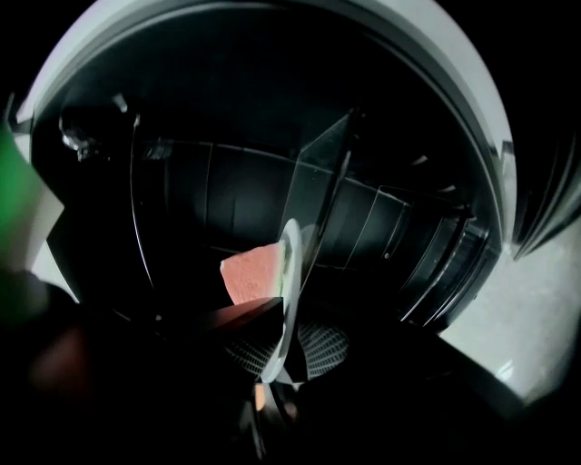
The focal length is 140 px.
Prompt: What distance is there between the surface at 254,259 and the surface at 351,237? I need it in m.
Response: Approximately 0.319 m.

Prompt: What distance is there between the surface at 274,203 and the surface at 364,193? I need it in m.
Response: Approximately 0.240 m.

Prompt: What distance is there between the surface at 316,346 and the surface at 325,336? I need it in m.
Response: Approximately 0.018 m.

Prompt: i need the depth for the surface at 316,346
I need it in m.
Response: Approximately 0.077 m.

Prompt: Estimate the extra distance from the camera to the surface at 254,259 compared with the surface at 325,336. I need it in m.
Response: Approximately 0.087 m.

Prompt: The surface at 274,203 or the surface at 351,237: which one is nearer the camera?
Response: The surface at 274,203.

Prompt: depth from camera for the surface at 364,193
I need it in m.
Response: Approximately 0.337 m.

Prompt: At what distance from the camera does the surface at 339,212 appear? I need it in m.
Response: Approximately 0.352 m.

